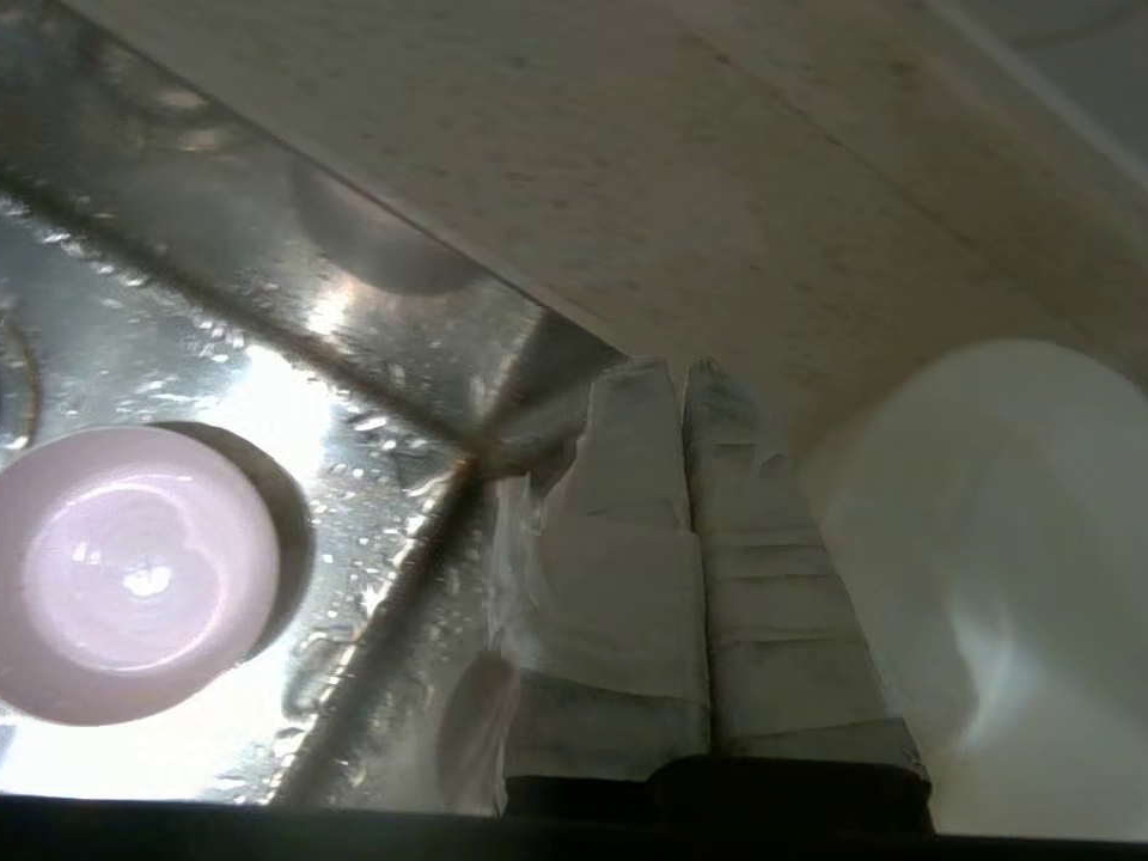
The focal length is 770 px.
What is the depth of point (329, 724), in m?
0.370
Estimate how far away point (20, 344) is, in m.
0.351
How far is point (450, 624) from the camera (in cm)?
39.4
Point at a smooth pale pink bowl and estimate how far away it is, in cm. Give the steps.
Pixel: (110, 569)
Edge pixels: (24, 457), (194, 691)
Apparent size = sqrt((194 - 24)^2 + (691 - 457)^2) = 289 px
Physical size ≈ 13.1 cm
Depth = focal length * physical size / apparent size = 770 * 13.1 / 289 = 34.9 cm
